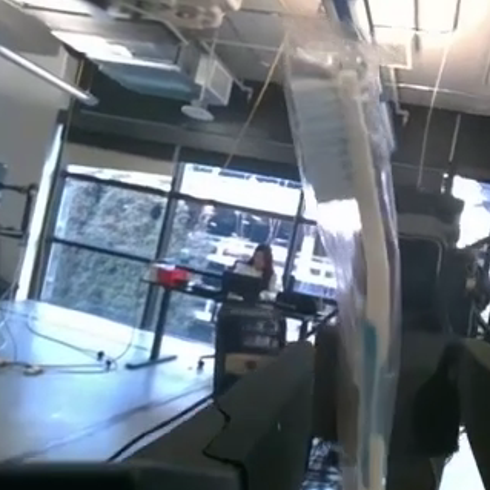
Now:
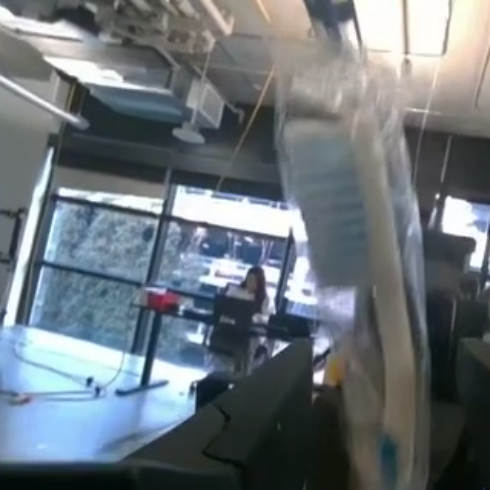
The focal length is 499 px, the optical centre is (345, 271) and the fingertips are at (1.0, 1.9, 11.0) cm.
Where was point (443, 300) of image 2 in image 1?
[427, 247]
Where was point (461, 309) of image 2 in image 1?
[446, 259]
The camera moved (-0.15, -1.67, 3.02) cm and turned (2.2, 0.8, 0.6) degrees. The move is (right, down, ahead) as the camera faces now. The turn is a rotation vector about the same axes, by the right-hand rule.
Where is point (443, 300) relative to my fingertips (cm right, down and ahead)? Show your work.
In image 1: (427, 247)
Lens distortion: small
With the camera's turn undone = (427, 247) rotated by (-2.2, -0.8, -0.6) degrees = (420, 265)
Disparity in y = 265 - 300 = -35 px
Pixels from centre = 265 - 271 = -6 px
Depth = (focal length * move down - pixels from centre * move ahead) / disparity = (499 * (-1.67) - (-6) * 3.02) / (-35) = (-833.33 - (-18.12)) / (-35) = -815.21 / (-35) = 23.3 cm
Right of the camera = (x - centre x) * depth / focal length = (443 - 345) * 23.3 / 499 = 4.6 cm
Down from the camera = (y - centre y) * depth / focal length = (300 - 271) * 23.3 / 499 = 1.4 cm
Offset = (right, down, depth) - fingertips = (4.6, 1.4, 23.3) - (1.0, 1.9, 11.0) = (3.6, -0.5, 12.3) cm
Is that point where the fingertips would close? no
